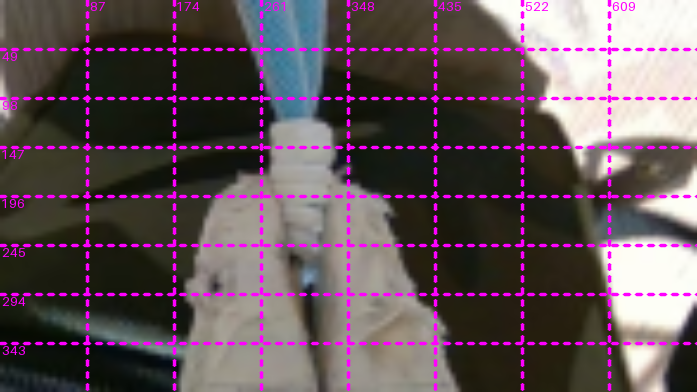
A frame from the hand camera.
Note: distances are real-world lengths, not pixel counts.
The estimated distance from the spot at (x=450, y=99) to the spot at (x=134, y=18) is 127 millimeters.
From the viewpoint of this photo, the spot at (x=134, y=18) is 255 millimeters away.
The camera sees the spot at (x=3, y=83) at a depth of 260 millimeters.
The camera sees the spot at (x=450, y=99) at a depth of 279 millimeters.
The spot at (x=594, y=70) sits 288 millimeters from the camera.
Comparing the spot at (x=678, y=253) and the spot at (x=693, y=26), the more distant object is the spot at (x=678, y=253).
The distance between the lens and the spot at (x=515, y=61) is 282 millimeters.
